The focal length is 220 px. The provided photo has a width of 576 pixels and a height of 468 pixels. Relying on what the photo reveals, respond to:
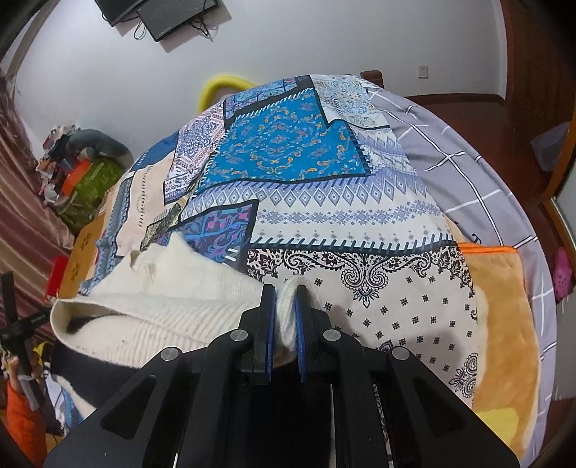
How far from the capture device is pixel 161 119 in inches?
45.74

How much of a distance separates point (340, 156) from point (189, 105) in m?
1.277

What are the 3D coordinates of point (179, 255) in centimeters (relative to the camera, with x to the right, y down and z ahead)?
(-10.0, 1.6, 20.4)

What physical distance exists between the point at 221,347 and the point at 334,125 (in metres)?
0.342

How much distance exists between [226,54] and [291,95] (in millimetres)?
924

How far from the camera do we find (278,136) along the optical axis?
377 mm

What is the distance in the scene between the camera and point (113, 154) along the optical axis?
1224 mm

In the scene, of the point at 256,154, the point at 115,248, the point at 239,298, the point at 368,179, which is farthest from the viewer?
the point at 115,248

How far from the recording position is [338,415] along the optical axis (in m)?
0.047

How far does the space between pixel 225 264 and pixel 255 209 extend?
0.247 ft

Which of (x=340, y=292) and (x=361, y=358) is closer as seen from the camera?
(x=361, y=358)

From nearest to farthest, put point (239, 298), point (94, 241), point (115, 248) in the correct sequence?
point (239, 298)
point (115, 248)
point (94, 241)

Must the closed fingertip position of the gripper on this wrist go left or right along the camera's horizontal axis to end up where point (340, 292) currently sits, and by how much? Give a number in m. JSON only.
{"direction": "right", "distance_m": 0.050}

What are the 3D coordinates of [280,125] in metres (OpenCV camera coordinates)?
(0.000, -0.220, 0.392)

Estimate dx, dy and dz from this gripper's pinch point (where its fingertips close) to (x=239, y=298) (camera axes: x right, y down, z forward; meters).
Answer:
(-0.034, 0.010, 0.039)

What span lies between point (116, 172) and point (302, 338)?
1.857 meters

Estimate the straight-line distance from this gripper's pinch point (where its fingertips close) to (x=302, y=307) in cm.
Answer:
3.1

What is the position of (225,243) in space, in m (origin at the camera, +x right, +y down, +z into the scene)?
(-0.058, 0.005, 0.226)

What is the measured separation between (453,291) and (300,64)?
1317 millimetres

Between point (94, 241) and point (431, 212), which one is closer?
point (431, 212)

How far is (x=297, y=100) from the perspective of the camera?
1.281 feet

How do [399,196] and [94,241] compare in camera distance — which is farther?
[94,241]

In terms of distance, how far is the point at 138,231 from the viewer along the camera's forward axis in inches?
18.87

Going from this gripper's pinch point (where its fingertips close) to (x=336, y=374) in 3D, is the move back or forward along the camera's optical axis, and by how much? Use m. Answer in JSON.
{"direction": "back", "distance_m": 0.066}

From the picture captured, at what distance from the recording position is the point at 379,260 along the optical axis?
200mm

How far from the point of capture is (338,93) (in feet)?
1.291

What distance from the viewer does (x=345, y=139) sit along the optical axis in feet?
0.977
